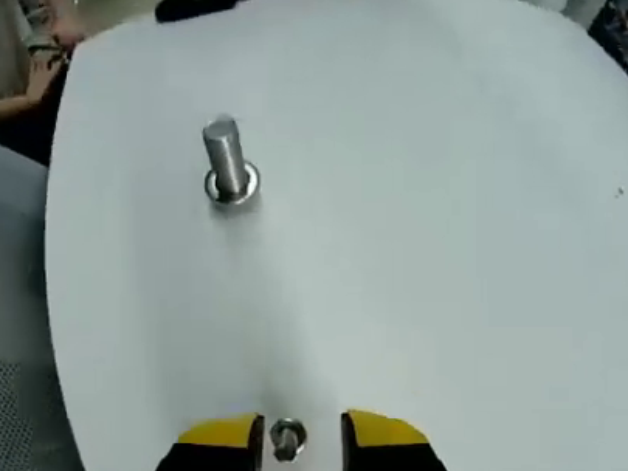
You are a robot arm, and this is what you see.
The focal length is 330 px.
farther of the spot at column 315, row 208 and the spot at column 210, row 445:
the spot at column 315, row 208
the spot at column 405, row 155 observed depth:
25.6 cm
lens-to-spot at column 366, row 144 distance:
25.7 cm
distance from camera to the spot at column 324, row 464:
15.7 cm
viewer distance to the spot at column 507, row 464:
15.7 cm
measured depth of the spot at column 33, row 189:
22.3 cm
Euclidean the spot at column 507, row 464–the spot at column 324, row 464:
13.4 cm
